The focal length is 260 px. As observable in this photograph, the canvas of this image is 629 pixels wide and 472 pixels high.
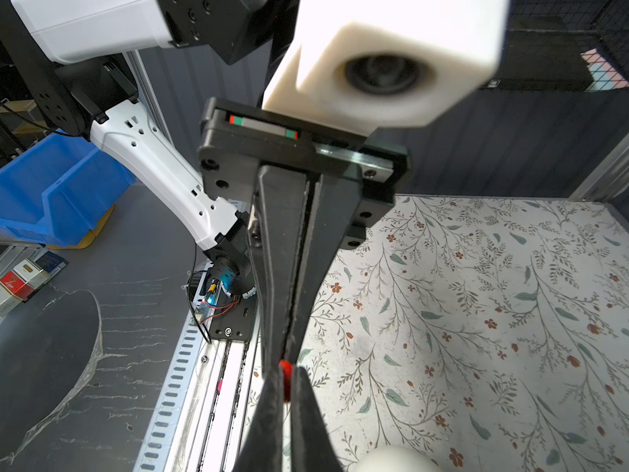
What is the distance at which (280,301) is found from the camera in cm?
10.4

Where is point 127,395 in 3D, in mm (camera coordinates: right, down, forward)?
(-277, 219, 369)

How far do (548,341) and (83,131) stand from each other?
0.69 m

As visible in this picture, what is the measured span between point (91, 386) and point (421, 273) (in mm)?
571

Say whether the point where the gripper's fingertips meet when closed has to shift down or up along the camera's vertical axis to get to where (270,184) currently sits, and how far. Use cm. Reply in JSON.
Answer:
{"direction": "up", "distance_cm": 6.9}

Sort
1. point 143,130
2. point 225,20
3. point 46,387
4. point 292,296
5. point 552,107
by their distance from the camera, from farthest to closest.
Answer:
point 552,107, point 46,387, point 143,130, point 225,20, point 292,296

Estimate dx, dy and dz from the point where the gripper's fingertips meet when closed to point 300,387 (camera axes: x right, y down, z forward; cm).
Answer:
(0.4, -0.5, -1.3)

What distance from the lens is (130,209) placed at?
0.60 metres

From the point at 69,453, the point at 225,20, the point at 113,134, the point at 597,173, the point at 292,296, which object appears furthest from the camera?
the point at 597,173

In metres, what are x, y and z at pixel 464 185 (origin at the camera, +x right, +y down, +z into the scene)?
(0.358, -0.116, 0.676)

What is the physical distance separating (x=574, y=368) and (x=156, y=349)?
628 mm

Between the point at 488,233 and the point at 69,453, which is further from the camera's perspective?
the point at 488,233

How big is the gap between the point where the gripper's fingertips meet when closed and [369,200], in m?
0.08

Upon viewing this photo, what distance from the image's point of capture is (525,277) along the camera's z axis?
514mm

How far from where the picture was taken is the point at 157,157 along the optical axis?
0.30m

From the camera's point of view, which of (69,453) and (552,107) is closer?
(69,453)

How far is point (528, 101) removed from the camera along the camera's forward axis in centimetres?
53.1

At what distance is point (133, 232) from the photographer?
55.9cm

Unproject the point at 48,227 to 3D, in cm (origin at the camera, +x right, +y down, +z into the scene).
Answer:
(-47.0, -1.5, 42.3)

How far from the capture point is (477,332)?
449mm

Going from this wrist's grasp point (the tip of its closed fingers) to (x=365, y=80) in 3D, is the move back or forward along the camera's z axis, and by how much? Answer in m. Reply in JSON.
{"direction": "back", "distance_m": 0.032}

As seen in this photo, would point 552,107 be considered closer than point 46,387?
No

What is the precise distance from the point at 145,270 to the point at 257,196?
0.51 meters

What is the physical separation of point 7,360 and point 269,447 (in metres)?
0.61

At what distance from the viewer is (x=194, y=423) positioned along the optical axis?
35.3 centimetres

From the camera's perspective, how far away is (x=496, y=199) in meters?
0.64

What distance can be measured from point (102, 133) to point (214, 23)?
0.704 feet
